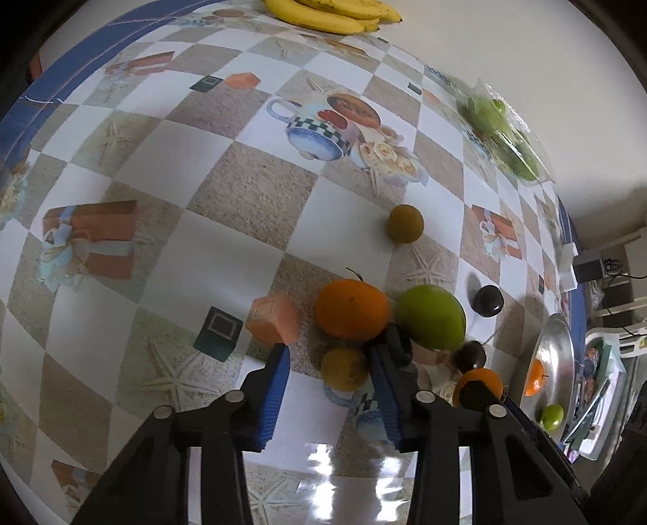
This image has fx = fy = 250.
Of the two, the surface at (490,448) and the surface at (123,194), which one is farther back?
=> The surface at (123,194)
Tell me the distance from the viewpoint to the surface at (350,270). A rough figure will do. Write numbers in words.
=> One hundred fifty-five millimetres
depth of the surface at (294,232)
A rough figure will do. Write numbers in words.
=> One hundred forty-seven millimetres
